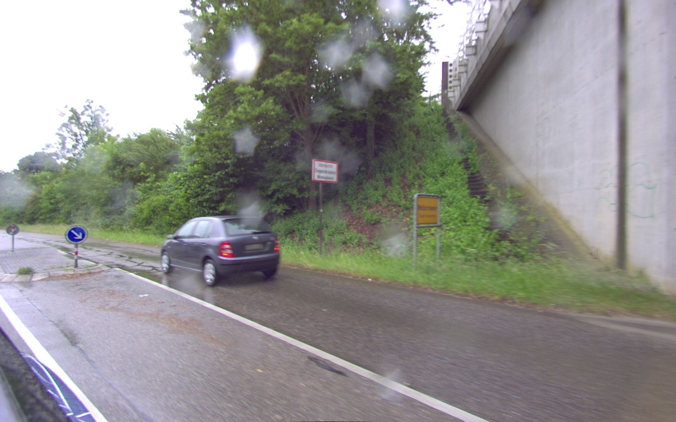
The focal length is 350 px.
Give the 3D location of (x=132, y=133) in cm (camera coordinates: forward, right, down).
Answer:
(2694, -1537, -573)

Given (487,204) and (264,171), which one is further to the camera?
(264,171)

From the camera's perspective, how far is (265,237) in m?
7.89

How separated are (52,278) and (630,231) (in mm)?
12701

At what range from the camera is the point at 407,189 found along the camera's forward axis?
13.8m

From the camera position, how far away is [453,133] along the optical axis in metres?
19.3

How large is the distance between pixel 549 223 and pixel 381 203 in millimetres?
6118

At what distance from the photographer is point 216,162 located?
13.6 metres

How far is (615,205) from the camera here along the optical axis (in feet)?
23.4

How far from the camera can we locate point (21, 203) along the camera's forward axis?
46509mm

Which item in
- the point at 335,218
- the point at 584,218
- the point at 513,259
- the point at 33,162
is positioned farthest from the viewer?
the point at 33,162

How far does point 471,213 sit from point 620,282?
431 centimetres

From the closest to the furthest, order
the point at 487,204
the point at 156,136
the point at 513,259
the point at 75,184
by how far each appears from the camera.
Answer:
the point at 513,259 → the point at 487,204 → the point at 156,136 → the point at 75,184

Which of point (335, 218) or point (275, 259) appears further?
point (335, 218)

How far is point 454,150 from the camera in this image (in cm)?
1506

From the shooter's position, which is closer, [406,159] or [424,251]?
[424,251]

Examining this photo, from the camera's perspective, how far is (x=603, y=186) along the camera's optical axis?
7.51 meters

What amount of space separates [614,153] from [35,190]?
57.0 metres

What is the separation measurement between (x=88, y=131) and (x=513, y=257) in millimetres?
44009

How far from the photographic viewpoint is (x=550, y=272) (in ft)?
20.8

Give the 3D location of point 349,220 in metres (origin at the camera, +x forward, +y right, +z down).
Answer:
(13.89, 0.66, 0.40)

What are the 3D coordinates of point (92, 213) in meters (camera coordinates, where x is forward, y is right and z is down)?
(31.08, -21.27, 0.30)

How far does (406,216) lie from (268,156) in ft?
31.4
